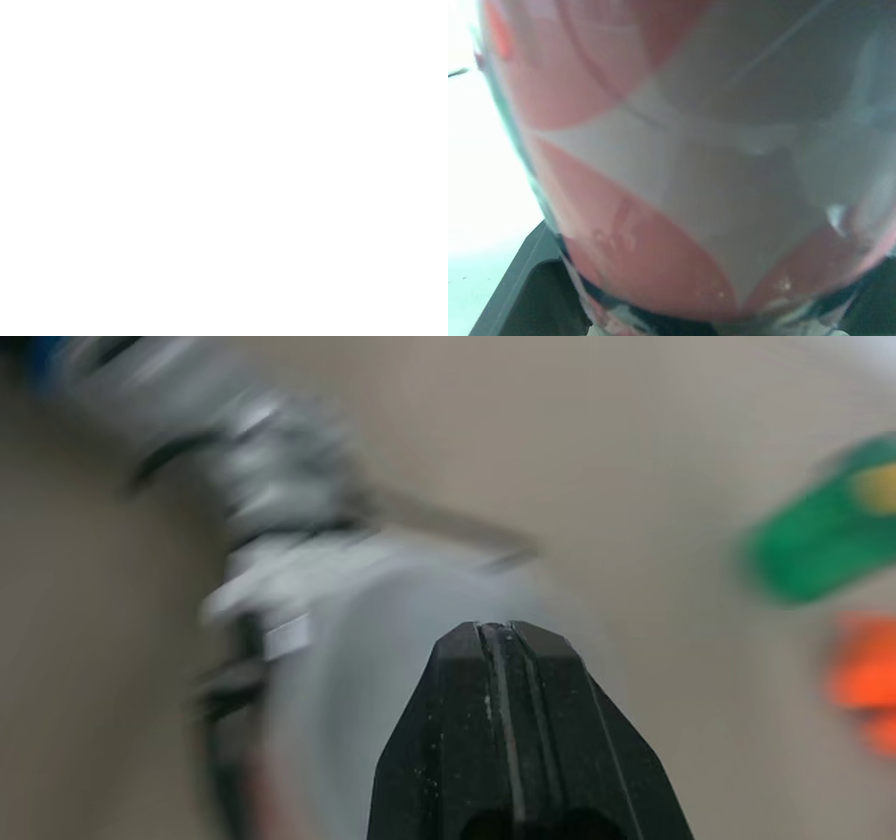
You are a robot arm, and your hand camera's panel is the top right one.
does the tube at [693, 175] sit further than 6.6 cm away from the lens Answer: Nope.
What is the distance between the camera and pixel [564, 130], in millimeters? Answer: 44 mm.
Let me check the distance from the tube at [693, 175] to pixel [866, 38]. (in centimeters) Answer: 3.4 cm.
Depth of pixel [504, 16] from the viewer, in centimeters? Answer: 4.2 cm.
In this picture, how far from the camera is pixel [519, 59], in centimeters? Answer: 4.4 cm.
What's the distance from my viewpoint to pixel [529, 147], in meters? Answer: 0.056 m.
